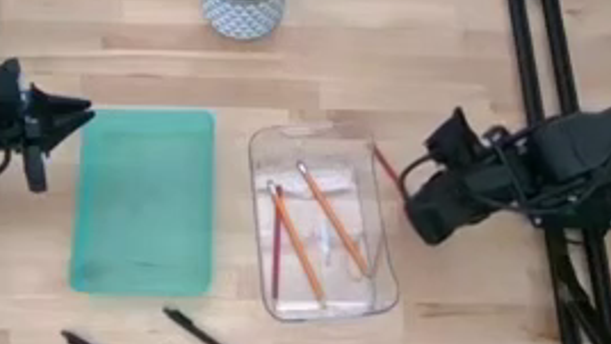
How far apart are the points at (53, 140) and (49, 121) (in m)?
0.035
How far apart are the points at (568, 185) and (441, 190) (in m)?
0.130
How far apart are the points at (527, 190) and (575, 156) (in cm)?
6.0
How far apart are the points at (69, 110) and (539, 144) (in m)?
0.559
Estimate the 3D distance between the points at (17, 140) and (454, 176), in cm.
51.2
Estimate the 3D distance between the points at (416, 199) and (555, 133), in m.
0.195
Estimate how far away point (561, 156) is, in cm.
74.4
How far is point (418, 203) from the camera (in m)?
0.878
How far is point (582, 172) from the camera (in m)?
0.733
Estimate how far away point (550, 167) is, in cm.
74.9
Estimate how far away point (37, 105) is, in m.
0.913
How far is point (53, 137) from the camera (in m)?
0.911
